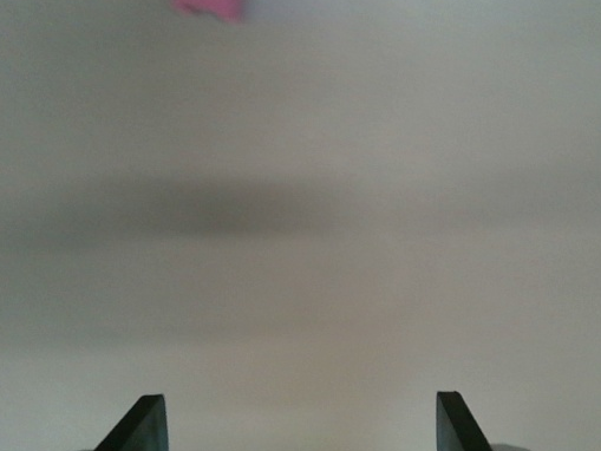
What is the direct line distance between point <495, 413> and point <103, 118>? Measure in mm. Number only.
368
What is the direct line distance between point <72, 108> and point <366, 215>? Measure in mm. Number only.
176
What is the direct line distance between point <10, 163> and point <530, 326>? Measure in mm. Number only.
360
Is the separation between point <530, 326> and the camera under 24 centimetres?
no
